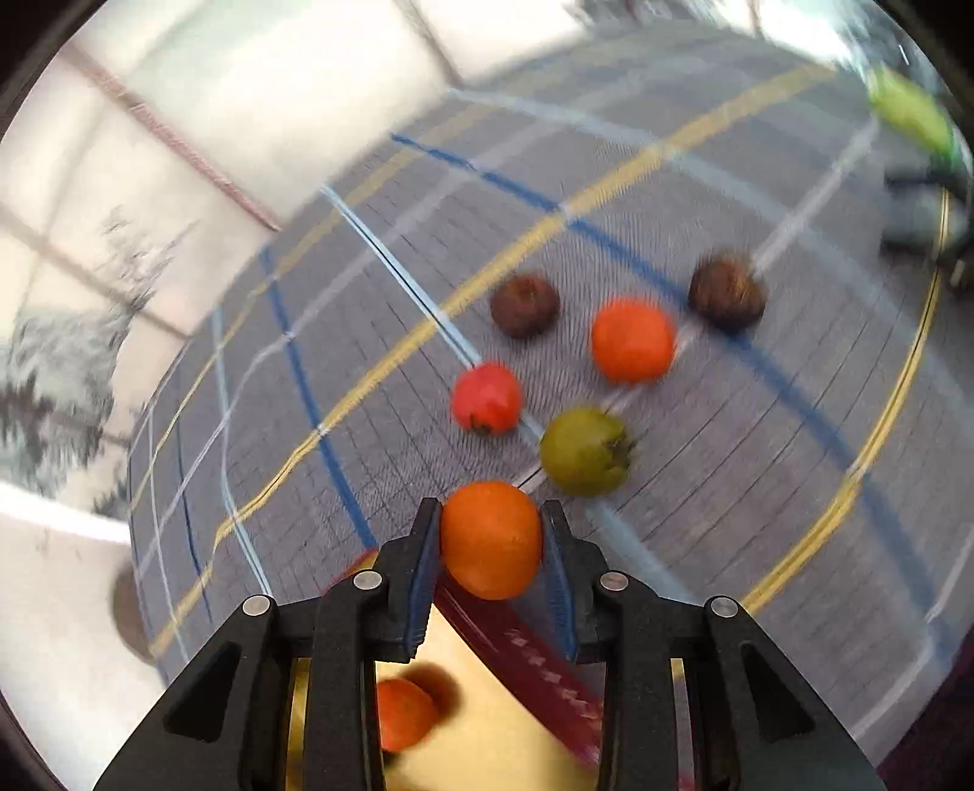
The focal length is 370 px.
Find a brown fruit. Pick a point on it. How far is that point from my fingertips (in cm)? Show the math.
Where the fingertips would meet: pixel (487, 509), depth ≈ 13.1 cm
Brown fruit: pixel (525, 303), depth ≈ 17.5 cm
Ahead = object depth - fingertip depth = 17.5 - 13.1 = 4.4 cm
Right of the fingertips ≈ 1.8 cm
Down from the fingertips ≈ -8.7 cm
Total distance = √(ahead² + right² + down²) = √(4.4² + 1.8² + (-8.7)²) = 9.9 cm
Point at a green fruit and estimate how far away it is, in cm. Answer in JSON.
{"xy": [586, 446], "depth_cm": 12.7}
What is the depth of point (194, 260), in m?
0.611
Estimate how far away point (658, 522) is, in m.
0.136
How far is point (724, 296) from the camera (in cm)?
13.4
